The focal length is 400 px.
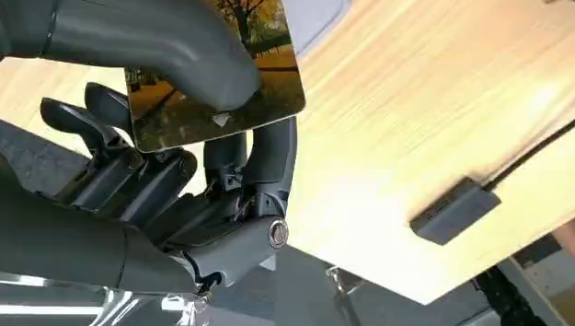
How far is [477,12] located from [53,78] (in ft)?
0.772

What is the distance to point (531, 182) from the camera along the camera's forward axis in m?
0.399

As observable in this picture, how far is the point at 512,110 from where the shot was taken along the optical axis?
1.024ft

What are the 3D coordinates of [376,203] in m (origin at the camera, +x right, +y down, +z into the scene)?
(0.074, 0.033, 0.344)

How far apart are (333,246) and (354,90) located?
178 millimetres

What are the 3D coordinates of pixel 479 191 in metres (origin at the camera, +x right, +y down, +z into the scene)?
(0.162, 0.023, 0.355)

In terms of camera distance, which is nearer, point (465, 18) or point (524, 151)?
point (465, 18)

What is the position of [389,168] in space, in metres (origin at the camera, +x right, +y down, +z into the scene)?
(0.077, 0.003, 0.314)

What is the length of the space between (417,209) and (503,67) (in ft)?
0.478

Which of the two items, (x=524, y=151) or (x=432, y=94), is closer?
(x=432, y=94)

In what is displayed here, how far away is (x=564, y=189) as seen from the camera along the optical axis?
43.0 cm

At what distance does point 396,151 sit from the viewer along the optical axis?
0.302 m

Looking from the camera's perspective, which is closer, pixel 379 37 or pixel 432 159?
pixel 379 37

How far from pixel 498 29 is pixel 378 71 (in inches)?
3.11

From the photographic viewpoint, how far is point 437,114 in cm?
28.6

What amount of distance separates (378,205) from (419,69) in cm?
13.5

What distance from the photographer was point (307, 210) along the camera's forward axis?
320 millimetres

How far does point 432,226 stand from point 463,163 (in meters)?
0.066

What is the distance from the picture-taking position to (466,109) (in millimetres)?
293

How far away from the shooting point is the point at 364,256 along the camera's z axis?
1.333 feet

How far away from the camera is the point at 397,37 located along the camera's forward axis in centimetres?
22.8
